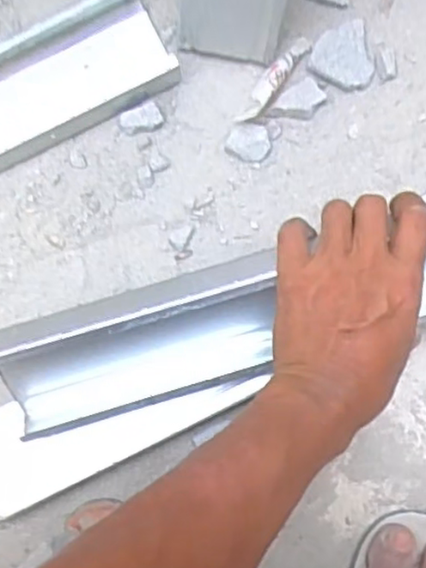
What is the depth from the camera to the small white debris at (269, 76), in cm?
51.3
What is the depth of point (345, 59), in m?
0.517
